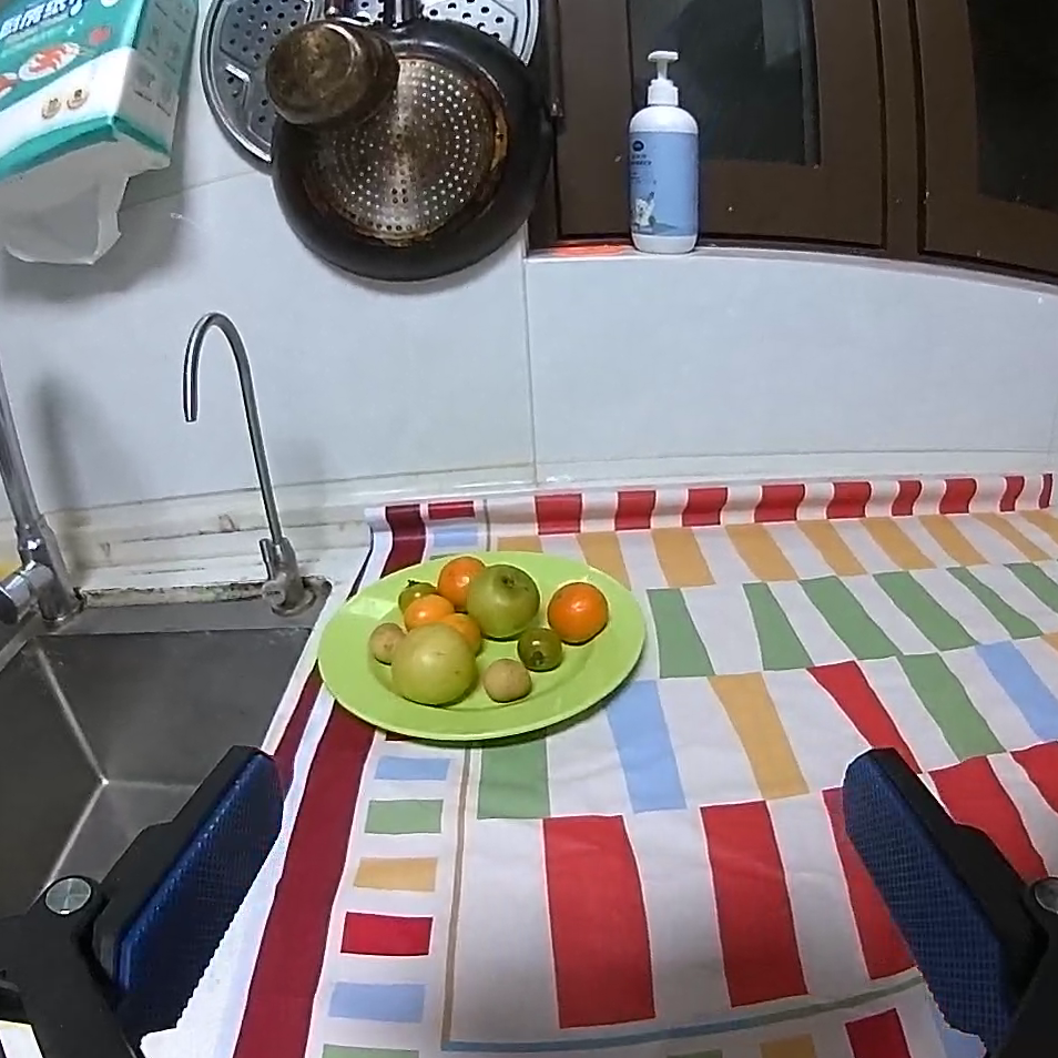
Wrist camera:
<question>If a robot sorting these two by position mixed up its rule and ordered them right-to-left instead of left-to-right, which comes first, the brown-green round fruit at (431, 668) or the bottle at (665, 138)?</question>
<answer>the bottle</answer>
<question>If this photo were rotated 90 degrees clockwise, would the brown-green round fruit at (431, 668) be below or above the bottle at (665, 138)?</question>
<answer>above</answer>
